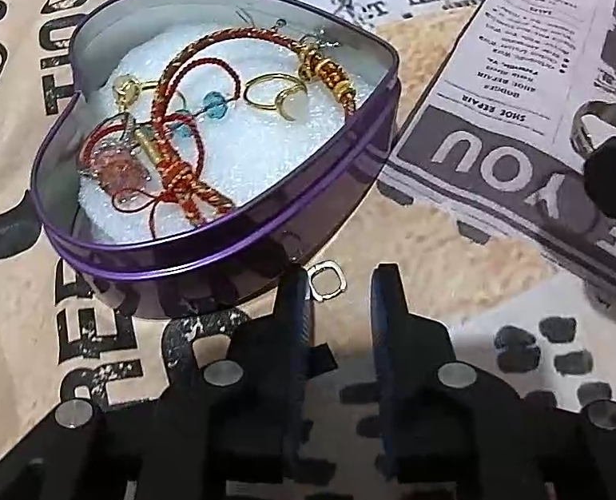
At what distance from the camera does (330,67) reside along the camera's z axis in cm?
12.9

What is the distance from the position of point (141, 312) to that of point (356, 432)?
0.192ft

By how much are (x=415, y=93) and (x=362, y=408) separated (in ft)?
0.340

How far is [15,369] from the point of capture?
0.393 ft

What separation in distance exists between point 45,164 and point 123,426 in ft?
0.222

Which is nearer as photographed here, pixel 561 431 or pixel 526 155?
pixel 561 431

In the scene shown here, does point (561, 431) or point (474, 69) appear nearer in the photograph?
point (561, 431)

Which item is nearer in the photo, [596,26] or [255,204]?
[255,204]

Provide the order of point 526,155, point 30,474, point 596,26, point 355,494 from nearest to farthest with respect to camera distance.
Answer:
point 30,474, point 355,494, point 526,155, point 596,26

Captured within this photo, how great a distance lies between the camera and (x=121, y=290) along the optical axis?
109 mm

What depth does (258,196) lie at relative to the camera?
4.09 inches

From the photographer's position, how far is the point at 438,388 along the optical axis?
0.259ft

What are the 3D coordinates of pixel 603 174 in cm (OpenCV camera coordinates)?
(6.1, -1.4, 8.8)

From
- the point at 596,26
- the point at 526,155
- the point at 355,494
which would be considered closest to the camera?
the point at 355,494

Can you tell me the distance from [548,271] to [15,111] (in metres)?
0.183

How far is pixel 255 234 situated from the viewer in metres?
0.108

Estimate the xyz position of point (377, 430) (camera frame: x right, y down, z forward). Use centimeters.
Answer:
(1.5, 4.2, 10.7)

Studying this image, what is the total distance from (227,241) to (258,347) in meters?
0.025

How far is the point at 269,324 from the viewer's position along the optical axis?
0.330ft

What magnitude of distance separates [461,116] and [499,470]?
119 millimetres

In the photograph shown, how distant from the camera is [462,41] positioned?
164 millimetres

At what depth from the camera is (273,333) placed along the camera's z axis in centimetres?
9.7

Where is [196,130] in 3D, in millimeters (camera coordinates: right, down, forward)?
(-29, -30, 121)
